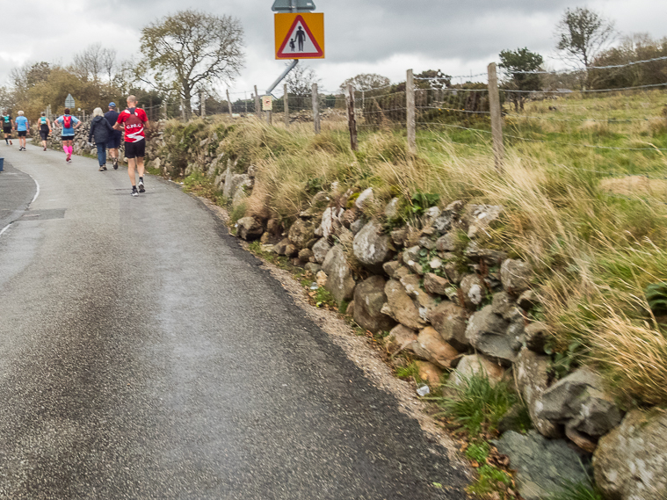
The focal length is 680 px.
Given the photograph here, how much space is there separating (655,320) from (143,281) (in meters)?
6.43

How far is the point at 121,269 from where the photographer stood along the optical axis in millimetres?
9358

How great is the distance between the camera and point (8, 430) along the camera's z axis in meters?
4.84

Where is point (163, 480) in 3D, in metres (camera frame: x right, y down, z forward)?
(-1.09, 1.48, 4.27)

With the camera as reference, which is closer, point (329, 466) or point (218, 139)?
point (329, 466)

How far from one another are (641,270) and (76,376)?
4.47 meters

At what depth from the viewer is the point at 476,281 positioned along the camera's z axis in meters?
5.59

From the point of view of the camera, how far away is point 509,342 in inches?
200

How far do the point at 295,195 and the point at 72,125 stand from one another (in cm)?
2228

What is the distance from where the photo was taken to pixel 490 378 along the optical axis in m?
5.15

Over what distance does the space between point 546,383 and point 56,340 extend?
4647 mm

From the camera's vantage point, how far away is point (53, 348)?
6384mm

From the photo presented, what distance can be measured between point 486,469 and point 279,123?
13895 millimetres

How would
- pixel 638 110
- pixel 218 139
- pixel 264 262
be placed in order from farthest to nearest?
pixel 218 139 > pixel 264 262 > pixel 638 110

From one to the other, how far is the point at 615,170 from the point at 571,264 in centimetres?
206

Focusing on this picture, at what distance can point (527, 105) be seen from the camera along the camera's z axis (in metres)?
7.94

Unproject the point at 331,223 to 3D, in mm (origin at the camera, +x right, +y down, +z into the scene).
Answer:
(-34, -344, 8858)

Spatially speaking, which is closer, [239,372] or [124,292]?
[239,372]

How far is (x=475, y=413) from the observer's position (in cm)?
502

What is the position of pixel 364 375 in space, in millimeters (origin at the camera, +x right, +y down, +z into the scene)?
(263, 1108, 6040)

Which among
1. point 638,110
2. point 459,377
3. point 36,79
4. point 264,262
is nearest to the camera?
point 459,377

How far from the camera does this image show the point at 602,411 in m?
3.90

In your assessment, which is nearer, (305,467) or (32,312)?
(305,467)
